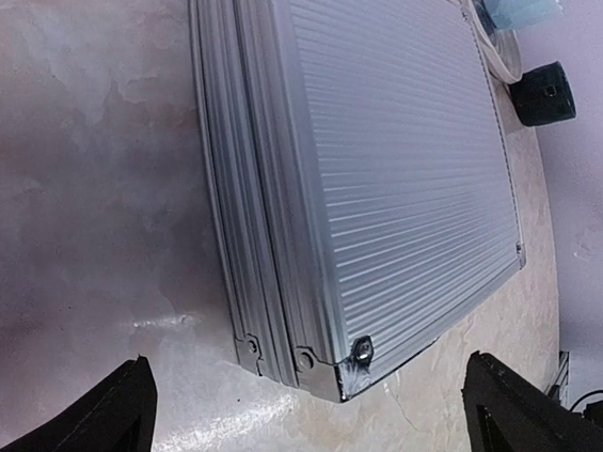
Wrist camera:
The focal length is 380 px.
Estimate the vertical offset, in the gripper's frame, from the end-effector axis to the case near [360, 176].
35 millimeters up.
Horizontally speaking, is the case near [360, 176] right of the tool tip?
Yes.
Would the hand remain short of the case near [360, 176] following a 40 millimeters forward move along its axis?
Yes.
